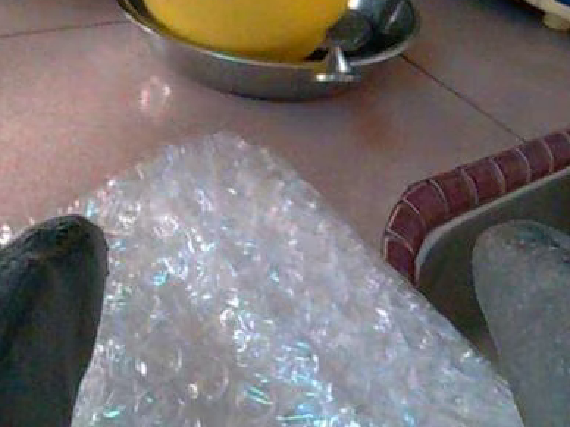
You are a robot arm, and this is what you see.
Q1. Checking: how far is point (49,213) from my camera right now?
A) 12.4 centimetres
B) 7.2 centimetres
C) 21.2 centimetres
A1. C

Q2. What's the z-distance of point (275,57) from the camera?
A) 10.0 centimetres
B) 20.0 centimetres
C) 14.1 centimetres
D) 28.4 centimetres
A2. D

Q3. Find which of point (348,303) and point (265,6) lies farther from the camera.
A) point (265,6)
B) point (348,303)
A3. A

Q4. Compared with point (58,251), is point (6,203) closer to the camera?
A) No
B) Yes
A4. A

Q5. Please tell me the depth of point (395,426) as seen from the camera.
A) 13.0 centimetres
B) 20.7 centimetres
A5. A

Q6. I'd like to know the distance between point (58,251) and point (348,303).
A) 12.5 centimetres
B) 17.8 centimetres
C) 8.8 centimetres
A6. C

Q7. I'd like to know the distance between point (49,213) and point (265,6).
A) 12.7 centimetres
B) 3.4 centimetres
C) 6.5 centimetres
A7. A

